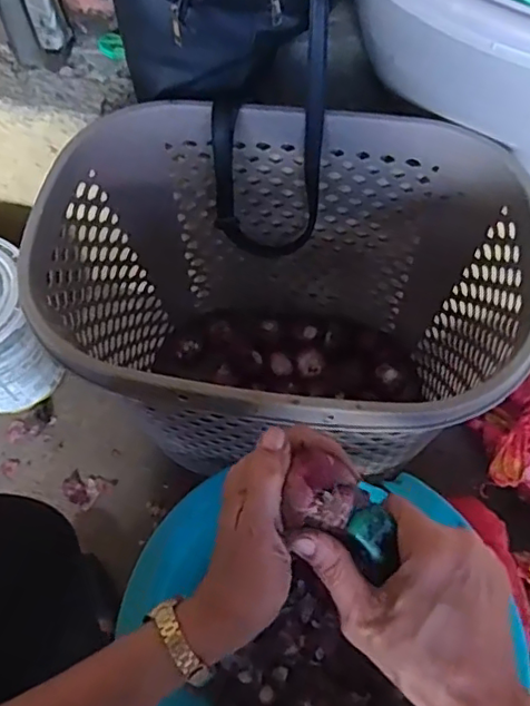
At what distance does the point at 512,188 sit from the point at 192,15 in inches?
12.92

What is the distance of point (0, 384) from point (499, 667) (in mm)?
696

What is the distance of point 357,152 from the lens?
0.66m

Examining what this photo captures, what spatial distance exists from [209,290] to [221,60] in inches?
13.80

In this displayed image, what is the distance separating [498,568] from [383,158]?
44.5cm

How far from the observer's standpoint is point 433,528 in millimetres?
342

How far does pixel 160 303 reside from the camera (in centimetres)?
86.5

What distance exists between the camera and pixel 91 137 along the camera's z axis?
605 mm

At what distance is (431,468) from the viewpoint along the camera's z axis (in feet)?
2.99

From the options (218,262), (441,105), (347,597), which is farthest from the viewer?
(218,262)

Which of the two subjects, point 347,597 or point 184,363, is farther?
point 184,363

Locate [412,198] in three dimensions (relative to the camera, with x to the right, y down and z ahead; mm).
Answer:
(162, -170, 695)

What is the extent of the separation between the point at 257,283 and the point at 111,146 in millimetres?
344

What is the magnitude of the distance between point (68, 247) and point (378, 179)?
0.34 meters

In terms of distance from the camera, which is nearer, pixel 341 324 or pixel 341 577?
pixel 341 577

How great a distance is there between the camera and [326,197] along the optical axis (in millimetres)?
729

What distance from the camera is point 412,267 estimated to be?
0.78 metres

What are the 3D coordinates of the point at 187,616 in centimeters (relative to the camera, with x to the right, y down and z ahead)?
(-4.3, 14.7, 35.8)

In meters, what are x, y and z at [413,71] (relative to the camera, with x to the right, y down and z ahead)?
(0.142, -0.268, 0.599)

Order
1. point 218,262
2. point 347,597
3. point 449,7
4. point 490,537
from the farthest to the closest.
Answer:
point 218,262, point 490,537, point 449,7, point 347,597

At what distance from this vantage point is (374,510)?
357mm

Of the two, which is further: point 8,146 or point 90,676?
point 8,146

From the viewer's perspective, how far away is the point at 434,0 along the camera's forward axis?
0.48 meters
